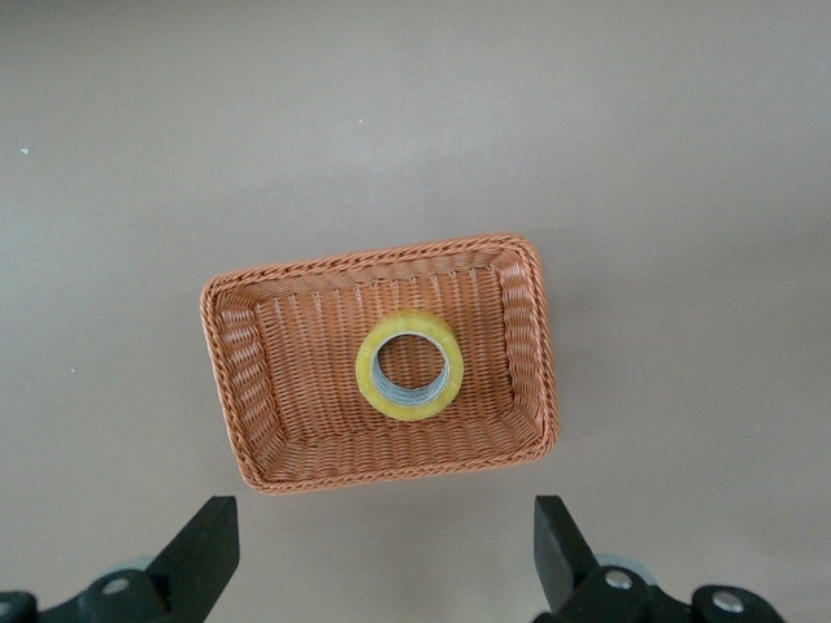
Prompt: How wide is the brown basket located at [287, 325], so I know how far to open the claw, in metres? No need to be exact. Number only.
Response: 0.24

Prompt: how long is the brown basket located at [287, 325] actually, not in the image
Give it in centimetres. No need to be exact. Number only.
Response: 34

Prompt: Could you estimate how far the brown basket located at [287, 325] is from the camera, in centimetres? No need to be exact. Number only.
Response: 56

